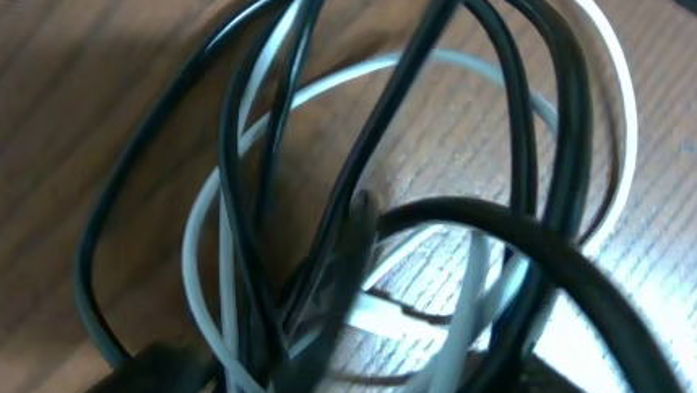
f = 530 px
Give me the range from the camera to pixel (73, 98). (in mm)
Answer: 134 millimetres
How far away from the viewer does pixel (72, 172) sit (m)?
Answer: 0.135 metres
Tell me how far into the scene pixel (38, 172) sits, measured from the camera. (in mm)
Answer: 134 millimetres
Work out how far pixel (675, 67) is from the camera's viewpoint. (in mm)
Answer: 148 millimetres
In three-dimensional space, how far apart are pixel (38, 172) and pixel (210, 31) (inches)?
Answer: 2.3 inches
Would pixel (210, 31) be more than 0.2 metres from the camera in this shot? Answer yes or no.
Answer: no
